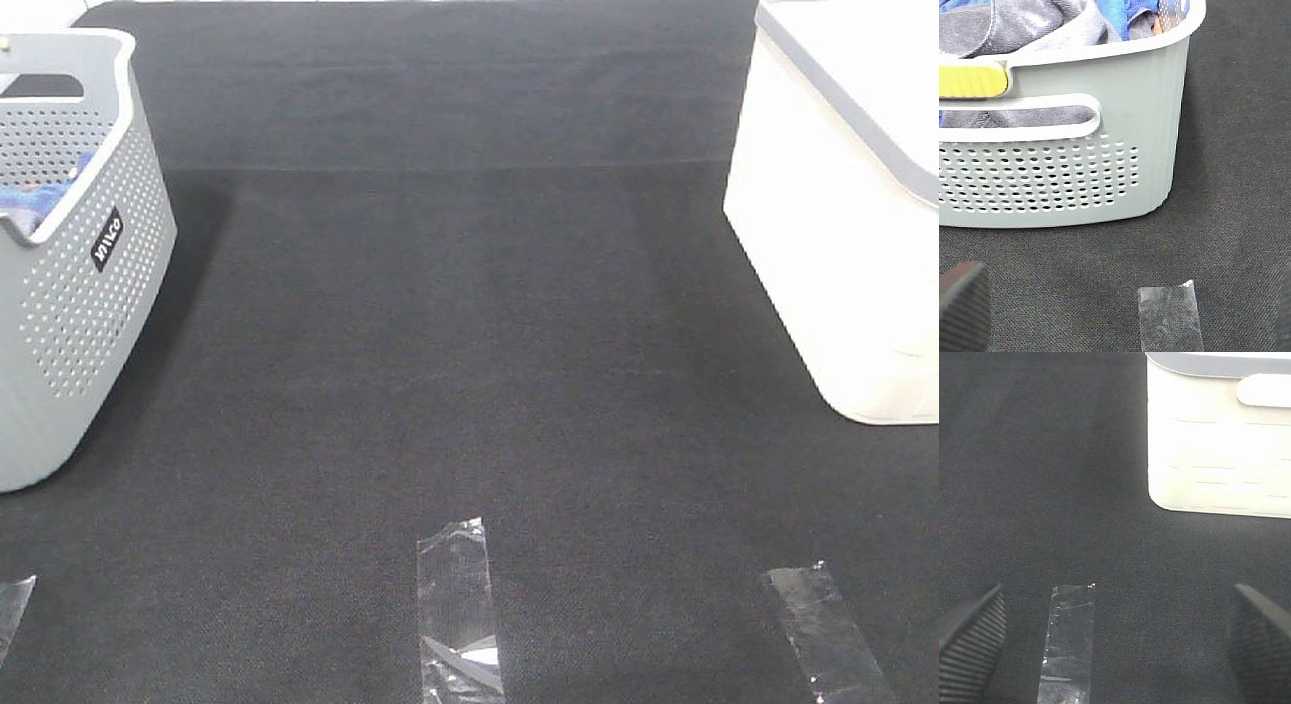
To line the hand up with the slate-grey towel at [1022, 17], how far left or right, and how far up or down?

Left: 93mm / up: 43mm.

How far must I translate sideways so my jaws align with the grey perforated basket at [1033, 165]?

Left: 71mm.

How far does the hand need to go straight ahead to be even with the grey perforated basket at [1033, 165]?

236mm.

